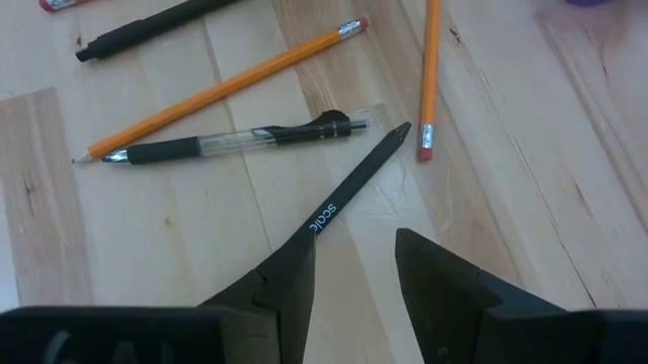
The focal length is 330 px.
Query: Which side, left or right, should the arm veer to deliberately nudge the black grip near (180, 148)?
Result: Left.
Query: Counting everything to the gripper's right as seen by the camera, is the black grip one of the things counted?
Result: No.
